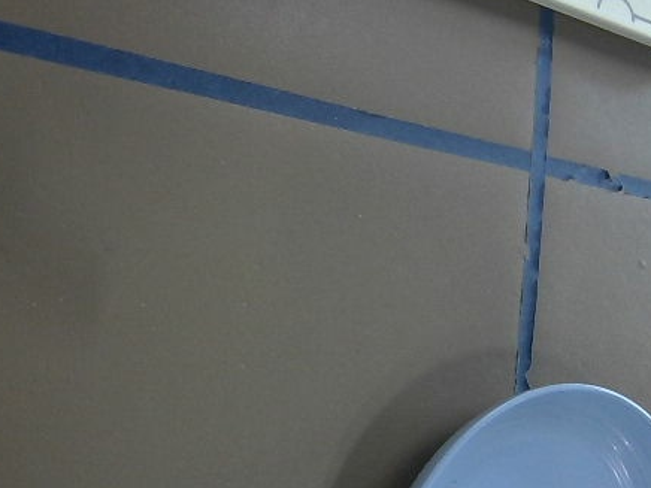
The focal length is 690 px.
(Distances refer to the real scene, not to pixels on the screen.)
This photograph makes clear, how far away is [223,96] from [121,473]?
0.14 metres

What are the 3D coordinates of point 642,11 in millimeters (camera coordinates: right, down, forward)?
(168, -123, 371)

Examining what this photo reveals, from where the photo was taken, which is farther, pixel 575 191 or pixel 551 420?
pixel 575 191

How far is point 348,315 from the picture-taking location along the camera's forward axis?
0.29 m

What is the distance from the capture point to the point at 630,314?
1.208 feet

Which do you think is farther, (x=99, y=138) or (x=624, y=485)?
(x=624, y=485)

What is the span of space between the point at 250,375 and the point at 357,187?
3.51 inches

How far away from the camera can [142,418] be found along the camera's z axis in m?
0.24

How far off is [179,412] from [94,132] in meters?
0.10

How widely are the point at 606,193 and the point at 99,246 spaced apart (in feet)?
0.84

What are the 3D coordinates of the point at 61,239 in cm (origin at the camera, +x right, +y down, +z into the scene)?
(-8.9, -0.2, 23.4)

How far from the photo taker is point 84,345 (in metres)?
0.24

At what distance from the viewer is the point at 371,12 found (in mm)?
296

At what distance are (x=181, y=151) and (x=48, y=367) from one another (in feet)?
0.29

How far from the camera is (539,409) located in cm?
31.5

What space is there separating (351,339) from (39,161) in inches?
5.41

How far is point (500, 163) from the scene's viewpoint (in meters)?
0.33

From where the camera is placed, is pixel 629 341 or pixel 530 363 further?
pixel 629 341

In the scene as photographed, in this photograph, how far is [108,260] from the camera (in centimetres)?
24.1

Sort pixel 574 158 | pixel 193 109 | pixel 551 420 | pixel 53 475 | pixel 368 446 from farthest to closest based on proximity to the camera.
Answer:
pixel 574 158 → pixel 551 420 → pixel 368 446 → pixel 193 109 → pixel 53 475

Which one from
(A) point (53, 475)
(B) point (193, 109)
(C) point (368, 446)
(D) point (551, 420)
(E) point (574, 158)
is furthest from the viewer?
(E) point (574, 158)

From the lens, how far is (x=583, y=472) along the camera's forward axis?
341mm

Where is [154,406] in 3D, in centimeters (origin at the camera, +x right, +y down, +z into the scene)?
(-6.1, 5.8, 24.7)
